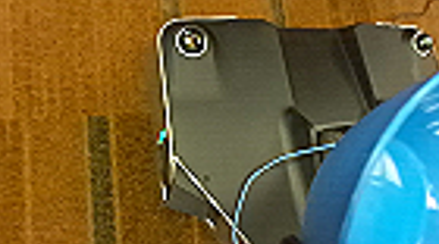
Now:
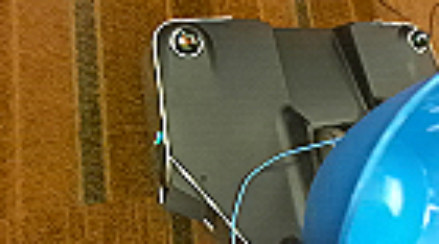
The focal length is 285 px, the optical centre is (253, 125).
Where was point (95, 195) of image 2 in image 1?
out of view
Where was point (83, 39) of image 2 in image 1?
[95, 127]
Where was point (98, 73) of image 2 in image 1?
[111, 163]
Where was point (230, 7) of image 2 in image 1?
hidden
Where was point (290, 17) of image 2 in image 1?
hidden
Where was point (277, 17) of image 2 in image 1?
hidden
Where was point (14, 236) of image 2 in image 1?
out of view
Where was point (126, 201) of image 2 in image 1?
out of view
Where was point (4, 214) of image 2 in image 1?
out of view
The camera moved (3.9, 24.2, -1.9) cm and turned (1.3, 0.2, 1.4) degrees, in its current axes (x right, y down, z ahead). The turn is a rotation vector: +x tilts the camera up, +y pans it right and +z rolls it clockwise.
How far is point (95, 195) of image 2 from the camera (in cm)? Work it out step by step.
In image 1: out of view, so can't triangulate
Depth: about 65.8 cm
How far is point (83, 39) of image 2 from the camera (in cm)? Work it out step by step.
In image 1: (95, 127)
Lens distortion: small
Without the rotation = (95, 127) rotated by (-1.3, -0.2, -1.4) degrees = (94, 137)
Disparity in y = 137 - 39 = 98 px
Pixels from centre = 137 - 125 = 12 px
Depth = (focal length * move down - pixels from centre * move ahead) / disparity = (285 * 24.2 - 12 * (-1.9)) / 98 = (6897 - (-22.8)) / 98 = 6919.8 / 98 = 70.6 cm
